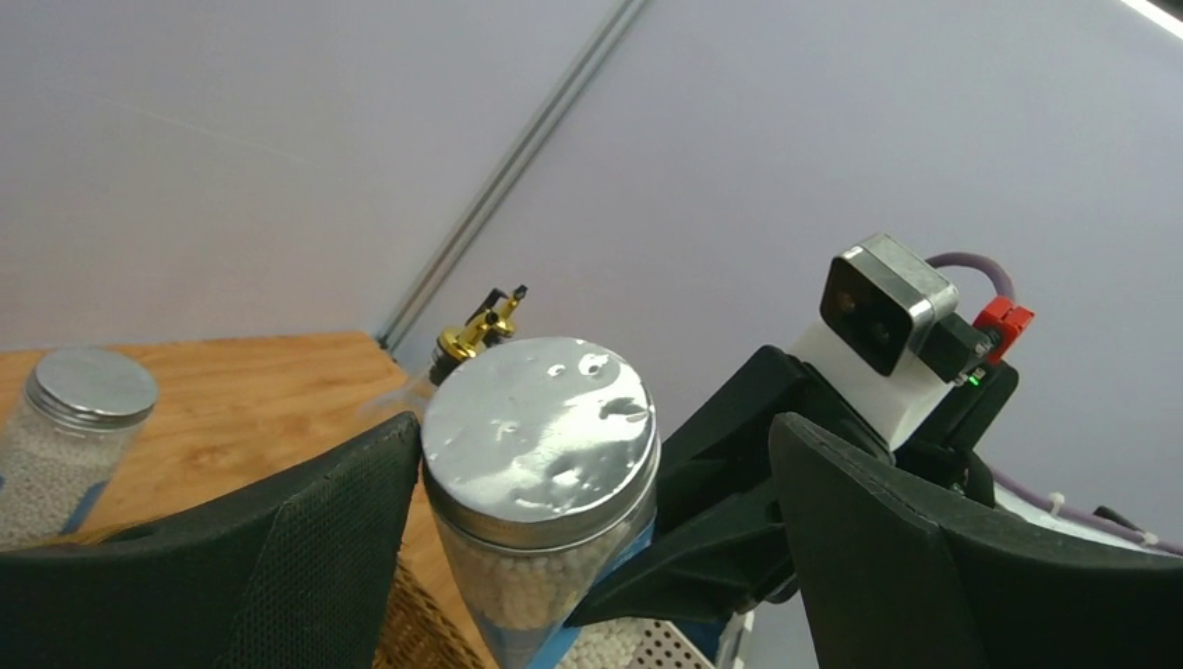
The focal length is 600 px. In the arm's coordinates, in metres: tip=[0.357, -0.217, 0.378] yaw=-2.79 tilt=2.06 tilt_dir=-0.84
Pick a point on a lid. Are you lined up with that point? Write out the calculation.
Lid: at (541, 411)
Spot straight below the gripper: (599, 415)
Gap right in the image ≈ -0.013 m
Gap up in the image ≈ -0.005 m
Image right, in the arm's axes = (cos(yaw), sin(yaw)) = (cos(-2.79), sin(-2.79)) = (-0.939, -0.344)
Image up, in the arm's axes = (-sin(yaw), cos(yaw)) = (0.344, -0.939)
Move = gap right * image right + gap up * image up = -0.013 * (-0.939, -0.344) + (-0.005) * (0.344, -0.939) = (0.010, 0.009) m
Goal = tip + move = (0.357, -0.217) + (0.010, 0.009) = (0.367, -0.208) m
Distance to move = sqrt(0.010^2 + 0.009^2) = 0.013 m
Lined up (within 0.02 m)? 0.013 < 0.02, so yes
